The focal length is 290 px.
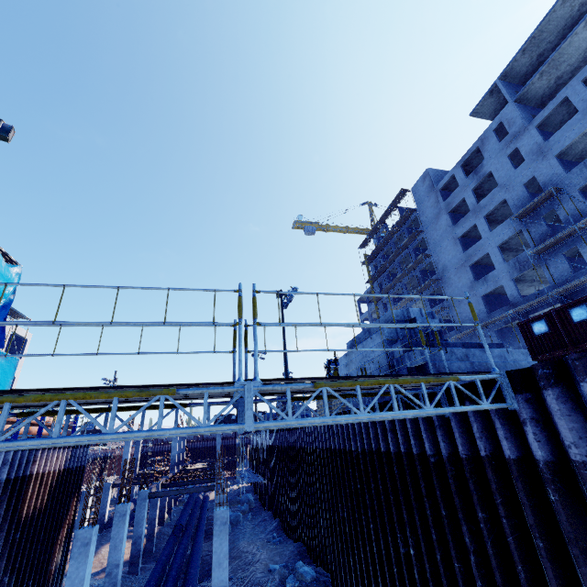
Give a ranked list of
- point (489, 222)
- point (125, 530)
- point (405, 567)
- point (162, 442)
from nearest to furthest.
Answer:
1. point (405, 567)
2. point (125, 530)
3. point (489, 222)
4. point (162, 442)

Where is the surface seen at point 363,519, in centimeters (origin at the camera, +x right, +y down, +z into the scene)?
(214, 689, 895)

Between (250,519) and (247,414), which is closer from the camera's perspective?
(247,414)

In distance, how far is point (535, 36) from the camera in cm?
2845

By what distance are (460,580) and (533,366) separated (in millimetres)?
4361

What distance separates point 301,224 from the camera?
243 ft

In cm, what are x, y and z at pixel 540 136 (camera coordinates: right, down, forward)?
(2291, -1458, 2720)

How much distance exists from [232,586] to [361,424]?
1144cm

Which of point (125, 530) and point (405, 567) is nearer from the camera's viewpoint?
point (405, 567)

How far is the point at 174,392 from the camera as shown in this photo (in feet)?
11.4

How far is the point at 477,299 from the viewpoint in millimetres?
33375

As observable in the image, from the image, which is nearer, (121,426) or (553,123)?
(121,426)

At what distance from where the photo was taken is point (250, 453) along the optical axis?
3812 cm

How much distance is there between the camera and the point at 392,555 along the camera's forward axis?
7.47m

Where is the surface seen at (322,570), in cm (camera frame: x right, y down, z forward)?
(117, 1118, 1187)

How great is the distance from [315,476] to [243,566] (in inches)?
282

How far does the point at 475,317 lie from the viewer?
16.5ft

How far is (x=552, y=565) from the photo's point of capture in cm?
395

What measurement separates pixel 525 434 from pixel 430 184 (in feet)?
144

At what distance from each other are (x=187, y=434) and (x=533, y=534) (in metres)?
5.23

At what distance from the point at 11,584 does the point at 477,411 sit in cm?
1742

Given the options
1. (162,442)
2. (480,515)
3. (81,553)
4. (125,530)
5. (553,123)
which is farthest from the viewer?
(162,442)

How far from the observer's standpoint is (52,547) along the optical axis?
13.8 m
